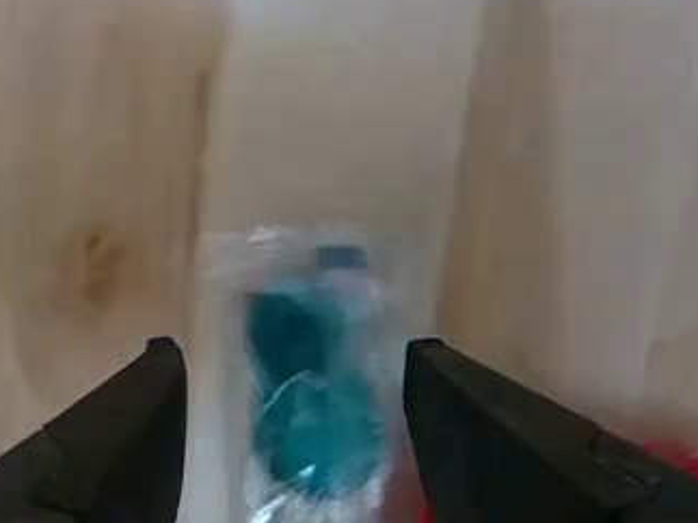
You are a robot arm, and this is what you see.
The image puts the blue twist-wrapped candy near (310, 398) at a depth of 13.3 cm.
The camera is separated from the spot at pixel (450, 457) by 9.1 cm.
The blue twist-wrapped candy near (310, 398) and the spot at pixel (450, 457) are 4.6 cm apart.
From the look of it, the spot at pixel (400, 275) is 13.2 cm from the camera.
From where the picture was taken, the spot at pixel (543, 329) is about 14.3 cm away.
Of the spot at pixel (253, 303) and the spot at pixel (599, 515), nearest the camera position is the spot at pixel (599, 515).
